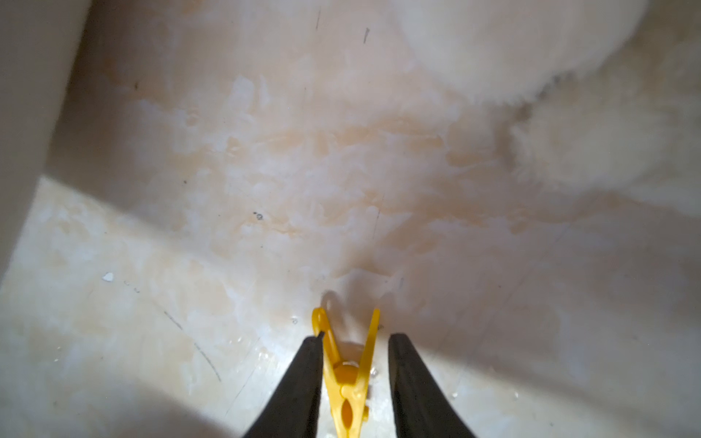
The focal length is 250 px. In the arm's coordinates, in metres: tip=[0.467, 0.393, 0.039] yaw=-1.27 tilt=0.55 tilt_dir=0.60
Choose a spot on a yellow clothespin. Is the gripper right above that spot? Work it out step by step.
Yellow clothespin: at (347, 382)
Where the gripper would land: (366, 349)
Offset right in the image ≈ -0.008 m
Offset up in the image ≈ -0.013 m
Image right, in the arm's axes = (cos(yaw), sin(yaw)) = (cos(-1.27), sin(-1.27)) = (0.296, -0.955)
Image up, in the arm's axes = (-sin(yaw), cos(yaw)) = (0.955, 0.296)
Move = offset right * image right + offset up * image up = -0.008 * (0.296, -0.955) + (-0.013) * (0.955, 0.296) = (-0.015, 0.004) m
Target = tip + move = (0.467, 0.393) + (-0.015, 0.004) = (0.452, 0.397) m
Length of the move = sqrt((-0.015)^2 + 0.004^2) = 0.016 m
Lined up (within 0.02 m)? 0.016 < 0.02, so yes
